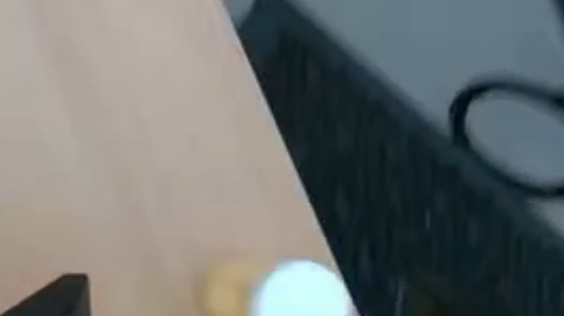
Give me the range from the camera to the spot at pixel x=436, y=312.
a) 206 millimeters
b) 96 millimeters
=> b)
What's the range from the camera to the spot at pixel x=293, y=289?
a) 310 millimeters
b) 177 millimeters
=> b)
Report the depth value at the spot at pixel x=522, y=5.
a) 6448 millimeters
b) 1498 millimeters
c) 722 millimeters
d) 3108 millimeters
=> b)
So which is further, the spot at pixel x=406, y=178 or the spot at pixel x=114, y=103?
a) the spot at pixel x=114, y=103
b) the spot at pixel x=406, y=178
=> b)
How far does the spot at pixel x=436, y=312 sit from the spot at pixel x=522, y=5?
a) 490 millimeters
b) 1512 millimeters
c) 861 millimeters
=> b)
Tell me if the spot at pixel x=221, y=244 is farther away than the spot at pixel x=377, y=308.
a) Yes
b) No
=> b)
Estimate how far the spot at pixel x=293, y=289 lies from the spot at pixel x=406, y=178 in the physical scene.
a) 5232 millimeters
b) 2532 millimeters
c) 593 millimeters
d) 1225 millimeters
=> c)
